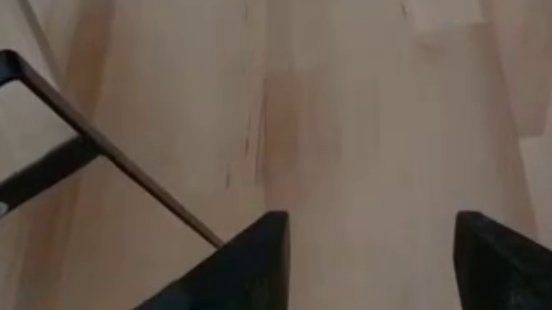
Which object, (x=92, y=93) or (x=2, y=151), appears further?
(x=92, y=93)

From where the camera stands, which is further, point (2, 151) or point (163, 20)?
point (163, 20)

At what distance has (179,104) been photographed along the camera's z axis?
35.4 cm

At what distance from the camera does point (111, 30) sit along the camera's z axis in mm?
397

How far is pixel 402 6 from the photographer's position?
347mm

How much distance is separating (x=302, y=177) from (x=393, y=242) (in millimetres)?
62

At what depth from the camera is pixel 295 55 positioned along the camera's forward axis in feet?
1.149

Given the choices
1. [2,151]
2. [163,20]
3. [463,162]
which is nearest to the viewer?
[2,151]

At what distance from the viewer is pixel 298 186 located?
0.310 m

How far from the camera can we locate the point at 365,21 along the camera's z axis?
1.144 ft

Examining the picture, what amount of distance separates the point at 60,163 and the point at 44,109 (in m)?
0.017

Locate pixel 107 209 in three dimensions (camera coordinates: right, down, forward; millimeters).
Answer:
(-94, 31, 332)

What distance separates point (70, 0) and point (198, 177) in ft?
0.609

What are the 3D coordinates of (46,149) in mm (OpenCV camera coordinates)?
(-67, -2, 175)

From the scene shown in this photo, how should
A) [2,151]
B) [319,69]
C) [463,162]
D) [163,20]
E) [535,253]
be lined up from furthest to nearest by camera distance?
[163,20]
[319,69]
[463,162]
[2,151]
[535,253]

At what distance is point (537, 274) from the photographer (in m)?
0.074

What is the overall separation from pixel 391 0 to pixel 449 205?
14.1 cm

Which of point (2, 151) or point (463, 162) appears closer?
point (2, 151)

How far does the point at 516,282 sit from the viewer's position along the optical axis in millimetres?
76

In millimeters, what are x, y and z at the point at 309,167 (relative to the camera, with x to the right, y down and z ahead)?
(19, 7, 314)

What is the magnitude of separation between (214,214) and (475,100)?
157mm

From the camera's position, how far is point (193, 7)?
388 mm

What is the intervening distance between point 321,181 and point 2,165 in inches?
6.69
